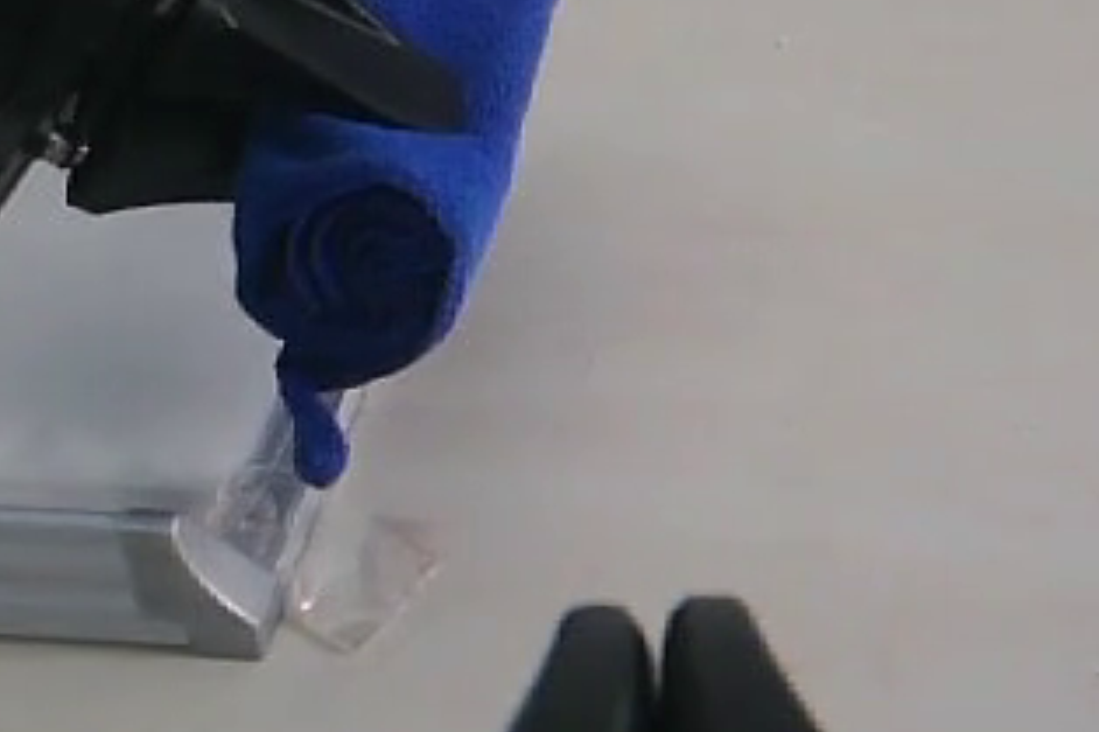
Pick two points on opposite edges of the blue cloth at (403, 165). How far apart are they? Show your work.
Actual size ≈ 4.7 cm
Edges: (279, 112), (501, 207)
Apparent size = sqrt((501 - 279)^2 + (207 - 112)^2) = 241 px
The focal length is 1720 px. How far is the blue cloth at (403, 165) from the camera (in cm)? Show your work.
Distance from the camera = focal length * actual size / apparent size = 1720 * 4.7 / 241 = 33.5 cm
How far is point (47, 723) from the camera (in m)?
0.350
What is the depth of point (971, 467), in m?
0.402
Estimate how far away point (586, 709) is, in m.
0.100
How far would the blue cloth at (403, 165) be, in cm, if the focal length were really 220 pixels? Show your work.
Distance from the camera = focal length * actual size / apparent size = 220 * 4.7 / 241 = 4.3 cm
